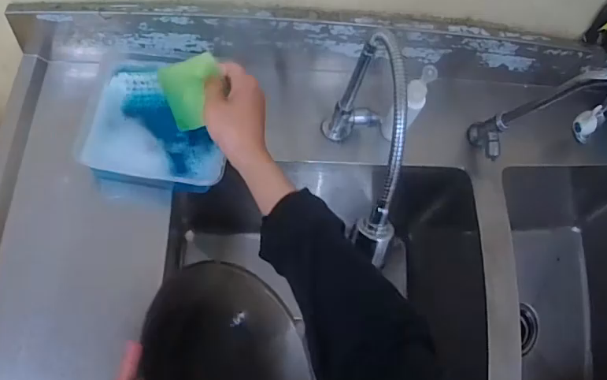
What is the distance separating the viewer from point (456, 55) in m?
0.868

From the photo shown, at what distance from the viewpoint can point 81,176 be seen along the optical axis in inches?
24.15

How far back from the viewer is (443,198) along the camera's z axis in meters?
0.857

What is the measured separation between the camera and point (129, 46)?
0.666 m

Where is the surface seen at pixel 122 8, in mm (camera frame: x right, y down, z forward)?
(-241, -249, 600)

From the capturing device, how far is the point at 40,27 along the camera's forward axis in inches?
25.15

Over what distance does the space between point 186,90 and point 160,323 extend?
0.861 feet

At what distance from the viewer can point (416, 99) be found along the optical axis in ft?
2.101

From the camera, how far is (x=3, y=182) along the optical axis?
1.891 ft

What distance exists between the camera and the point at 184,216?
0.832m

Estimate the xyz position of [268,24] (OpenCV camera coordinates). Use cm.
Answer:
(-4.2, -22.6, 64.9)

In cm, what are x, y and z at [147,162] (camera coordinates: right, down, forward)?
(-19.7, -3.4, 59.1)

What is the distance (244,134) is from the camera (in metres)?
0.476
